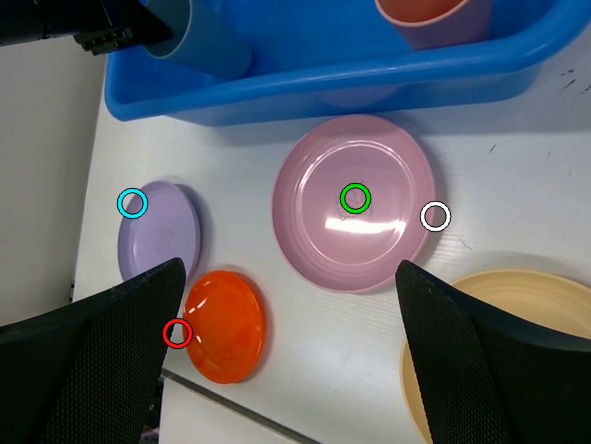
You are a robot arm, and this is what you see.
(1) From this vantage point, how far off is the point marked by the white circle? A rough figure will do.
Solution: 37 centimeters
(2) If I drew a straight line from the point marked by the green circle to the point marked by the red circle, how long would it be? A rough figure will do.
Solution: 35 centimeters
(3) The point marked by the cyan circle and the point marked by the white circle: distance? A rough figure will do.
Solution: 50 centimeters
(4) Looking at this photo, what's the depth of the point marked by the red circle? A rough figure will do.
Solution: 56 centimeters
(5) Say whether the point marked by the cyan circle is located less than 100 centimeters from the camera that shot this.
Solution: Yes
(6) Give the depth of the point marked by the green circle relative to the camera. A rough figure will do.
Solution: 42 centimeters
